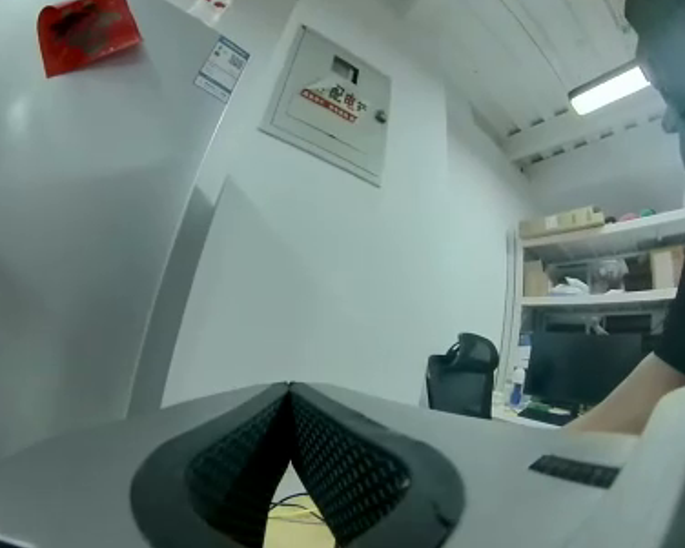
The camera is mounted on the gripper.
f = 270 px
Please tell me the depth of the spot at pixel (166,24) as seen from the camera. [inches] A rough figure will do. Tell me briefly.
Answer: Estimated at 11 inches.
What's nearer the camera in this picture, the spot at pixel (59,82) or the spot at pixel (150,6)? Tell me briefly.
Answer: The spot at pixel (59,82), by the look of it.
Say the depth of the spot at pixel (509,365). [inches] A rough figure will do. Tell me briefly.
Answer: Depth: 71 inches.
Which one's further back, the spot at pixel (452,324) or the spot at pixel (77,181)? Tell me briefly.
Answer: Probably the spot at pixel (452,324).
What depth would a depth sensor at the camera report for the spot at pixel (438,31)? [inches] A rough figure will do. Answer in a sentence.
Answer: The camera is 53 inches from the spot at pixel (438,31).
